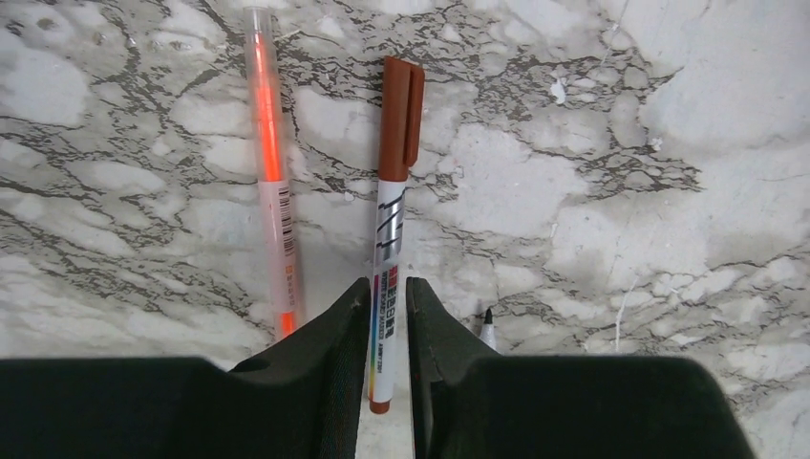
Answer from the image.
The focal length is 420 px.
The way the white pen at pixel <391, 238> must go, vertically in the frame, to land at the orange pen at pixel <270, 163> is up.
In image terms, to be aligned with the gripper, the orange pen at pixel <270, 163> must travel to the right.
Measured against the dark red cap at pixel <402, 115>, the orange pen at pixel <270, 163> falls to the left in the image.
